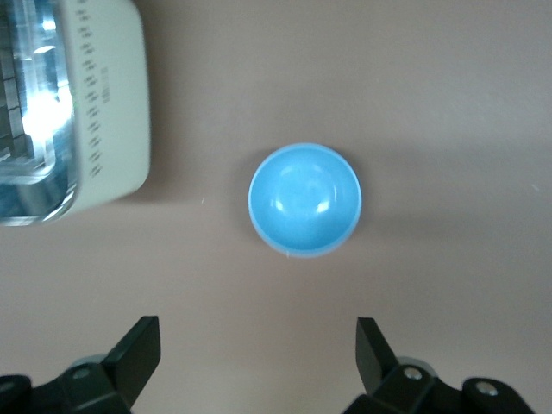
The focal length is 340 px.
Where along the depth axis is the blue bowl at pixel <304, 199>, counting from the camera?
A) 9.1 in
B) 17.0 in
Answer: B
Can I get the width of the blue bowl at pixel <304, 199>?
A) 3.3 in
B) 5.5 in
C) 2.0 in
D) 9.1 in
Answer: B
